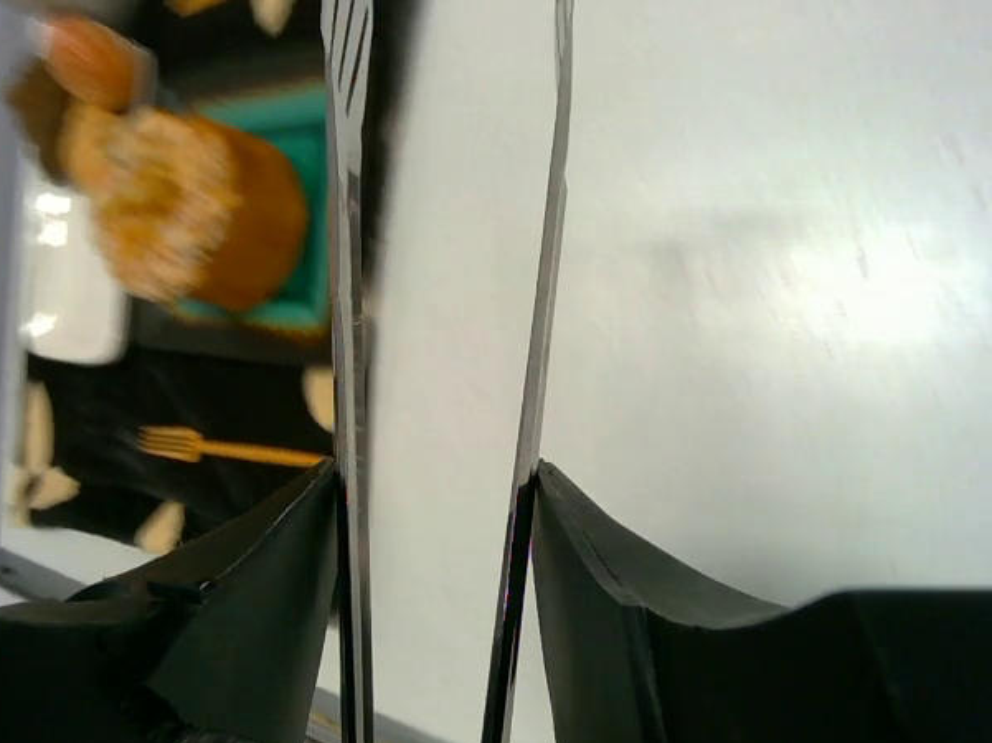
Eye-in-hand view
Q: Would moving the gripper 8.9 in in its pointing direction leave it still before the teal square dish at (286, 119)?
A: Yes
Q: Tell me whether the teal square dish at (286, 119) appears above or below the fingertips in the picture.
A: Above
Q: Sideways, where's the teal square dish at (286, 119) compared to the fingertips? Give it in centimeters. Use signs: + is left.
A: +11.9
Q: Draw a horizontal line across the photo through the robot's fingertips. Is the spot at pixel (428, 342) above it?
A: Yes
